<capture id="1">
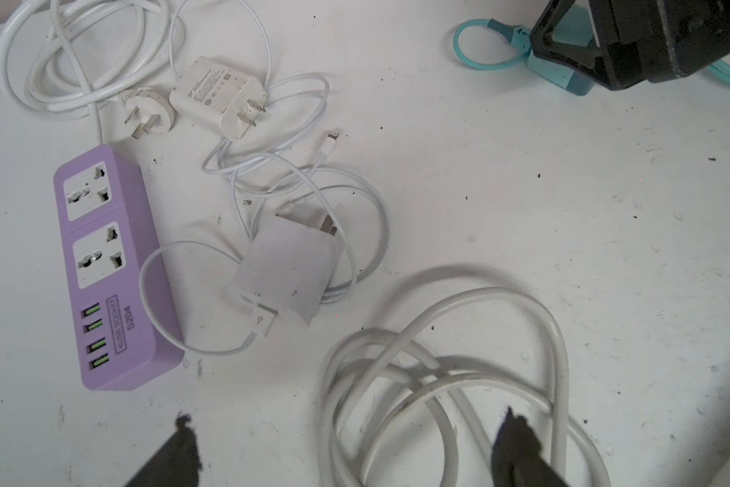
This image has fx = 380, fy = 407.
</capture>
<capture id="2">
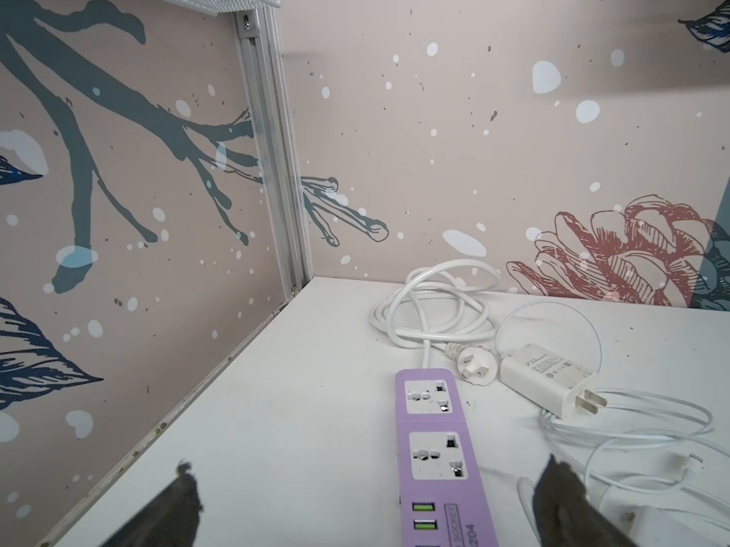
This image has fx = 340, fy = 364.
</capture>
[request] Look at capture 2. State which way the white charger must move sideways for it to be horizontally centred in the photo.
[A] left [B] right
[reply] [A]
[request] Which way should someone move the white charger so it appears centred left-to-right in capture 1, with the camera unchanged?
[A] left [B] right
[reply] [B]
